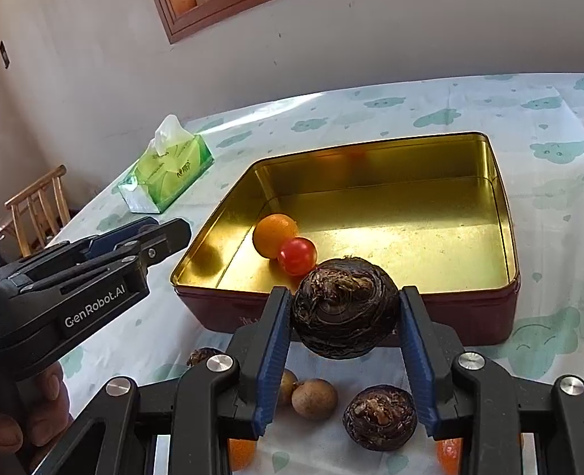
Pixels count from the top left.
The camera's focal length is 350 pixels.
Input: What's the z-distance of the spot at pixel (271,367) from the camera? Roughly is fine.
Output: 9cm
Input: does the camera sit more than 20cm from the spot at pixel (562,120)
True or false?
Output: True
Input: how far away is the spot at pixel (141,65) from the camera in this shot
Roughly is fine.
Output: 99cm
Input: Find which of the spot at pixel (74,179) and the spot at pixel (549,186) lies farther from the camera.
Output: The spot at pixel (74,179)
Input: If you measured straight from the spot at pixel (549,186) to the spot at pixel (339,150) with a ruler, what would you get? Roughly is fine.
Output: 20cm
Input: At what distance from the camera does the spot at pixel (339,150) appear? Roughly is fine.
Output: 32cm
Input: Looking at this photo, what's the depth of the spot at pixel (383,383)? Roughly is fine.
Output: 19cm
